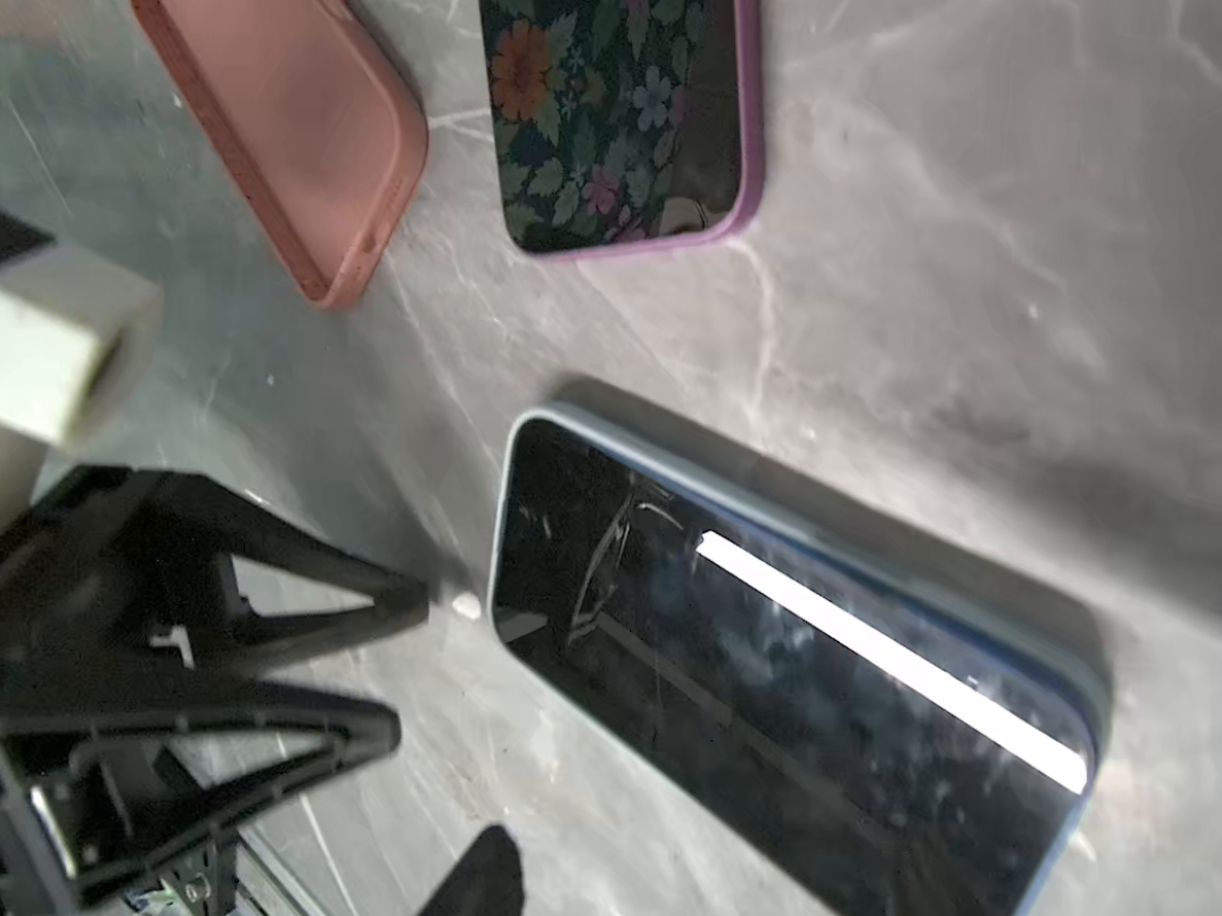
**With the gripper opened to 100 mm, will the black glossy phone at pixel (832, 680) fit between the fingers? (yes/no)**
yes

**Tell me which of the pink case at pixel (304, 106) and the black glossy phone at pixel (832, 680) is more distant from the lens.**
pink case

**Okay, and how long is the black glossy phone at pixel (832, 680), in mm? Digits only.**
146

